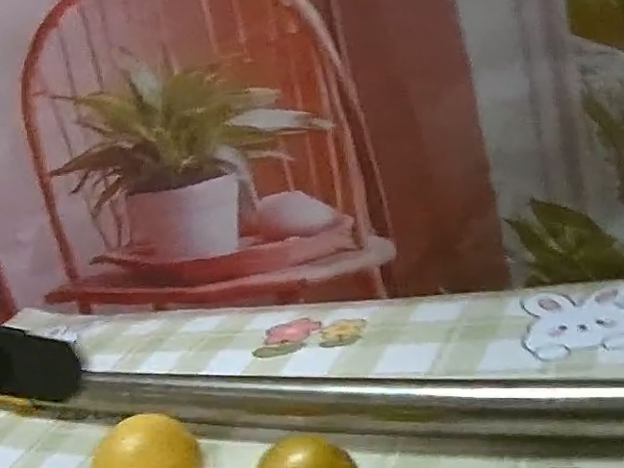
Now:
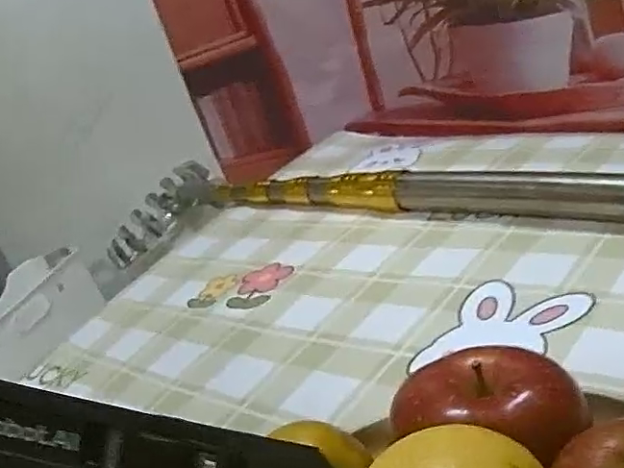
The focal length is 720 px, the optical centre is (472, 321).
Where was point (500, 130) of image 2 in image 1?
[182, 297]
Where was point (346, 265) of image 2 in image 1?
out of view
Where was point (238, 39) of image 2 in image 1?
out of view
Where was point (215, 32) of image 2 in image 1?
out of view
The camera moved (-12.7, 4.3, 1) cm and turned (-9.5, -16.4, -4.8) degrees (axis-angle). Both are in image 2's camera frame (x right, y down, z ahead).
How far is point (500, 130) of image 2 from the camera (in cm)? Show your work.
In image 1: (182, 297)
Lens distortion: too large to triangulate
Estimated depth ~ 81.9 cm
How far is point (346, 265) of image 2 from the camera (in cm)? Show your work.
In image 1: out of view, so can't triangulate
Estimated depth ~ 48.2 cm
